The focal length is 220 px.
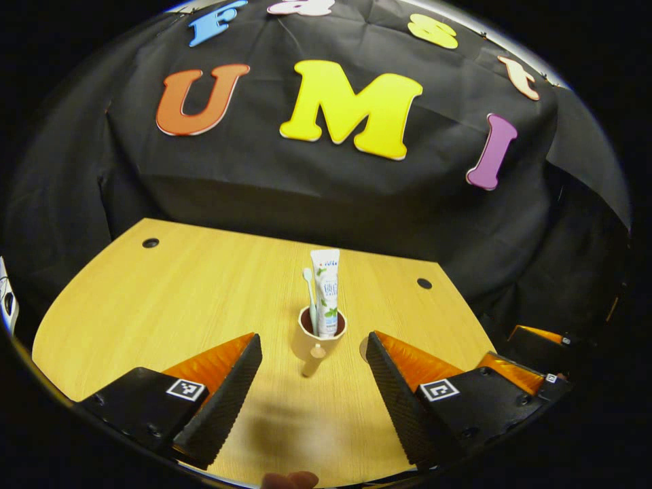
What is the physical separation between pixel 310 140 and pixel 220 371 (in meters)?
0.556

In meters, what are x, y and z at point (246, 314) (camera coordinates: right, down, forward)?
(-0.149, 0.151, 0.372)

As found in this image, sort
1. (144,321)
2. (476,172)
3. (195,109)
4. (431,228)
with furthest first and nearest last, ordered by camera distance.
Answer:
1. (431,228)
2. (476,172)
3. (195,109)
4. (144,321)

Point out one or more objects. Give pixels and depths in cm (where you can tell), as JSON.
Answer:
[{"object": "beige cup", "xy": [317, 343], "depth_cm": 27.4}, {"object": "white toothpaste tube", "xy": [327, 293]}, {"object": "wooden desktop", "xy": [171, 299], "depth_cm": 33.8}]

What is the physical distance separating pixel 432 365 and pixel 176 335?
37.9cm

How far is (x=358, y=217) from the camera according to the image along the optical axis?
622mm

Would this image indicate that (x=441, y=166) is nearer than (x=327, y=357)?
No

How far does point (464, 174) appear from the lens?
52.9 centimetres

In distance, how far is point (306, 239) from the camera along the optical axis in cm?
65.3

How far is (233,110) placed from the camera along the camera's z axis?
0.428 meters

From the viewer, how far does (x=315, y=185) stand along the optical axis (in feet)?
1.839

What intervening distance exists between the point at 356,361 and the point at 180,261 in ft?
1.512

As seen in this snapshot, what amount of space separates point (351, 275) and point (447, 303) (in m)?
0.303

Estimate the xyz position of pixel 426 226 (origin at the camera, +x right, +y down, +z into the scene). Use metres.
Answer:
(0.326, -0.067, 0.646)

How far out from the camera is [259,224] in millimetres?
615

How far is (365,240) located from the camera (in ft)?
2.194

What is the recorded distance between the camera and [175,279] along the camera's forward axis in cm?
38.7

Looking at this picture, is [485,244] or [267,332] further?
[485,244]
